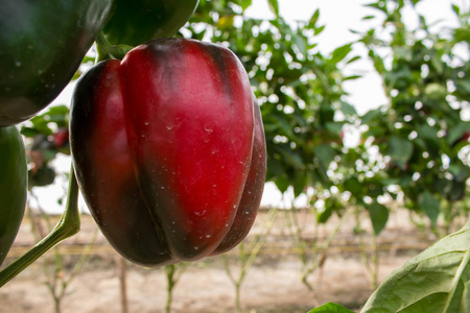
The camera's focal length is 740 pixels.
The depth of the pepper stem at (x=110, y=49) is 34.6 cm.
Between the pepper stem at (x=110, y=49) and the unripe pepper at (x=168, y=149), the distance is 6.5 cm.
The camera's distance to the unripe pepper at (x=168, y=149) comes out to 31.3 cm.
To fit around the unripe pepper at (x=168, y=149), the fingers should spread 8.2 cm.
